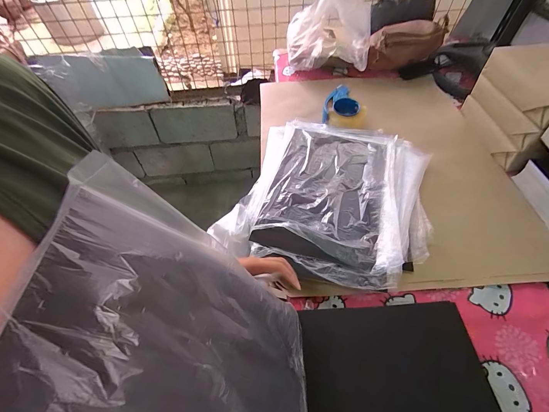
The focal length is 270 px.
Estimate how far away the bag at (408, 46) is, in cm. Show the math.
Edge pixels: (369, 49), (447, 32)
Real span ≈ 28.8 cm
Apparent span = √((447 − 369)² + (49 − 32)²) = 80 px
Distance from the camera = focal length × real span / apparent span = 270 × 28.8 / 80 = 97.2 cm
